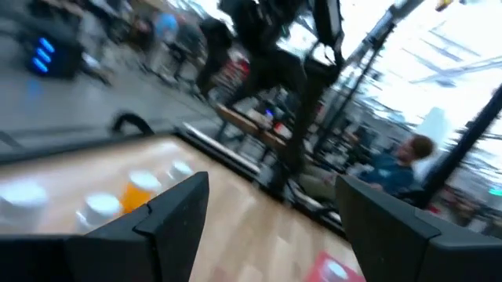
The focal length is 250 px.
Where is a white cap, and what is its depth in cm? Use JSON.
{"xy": [143, 179], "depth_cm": 37.8}
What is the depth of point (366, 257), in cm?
8.4
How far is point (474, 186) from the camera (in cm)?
331.9
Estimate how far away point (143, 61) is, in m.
4.795
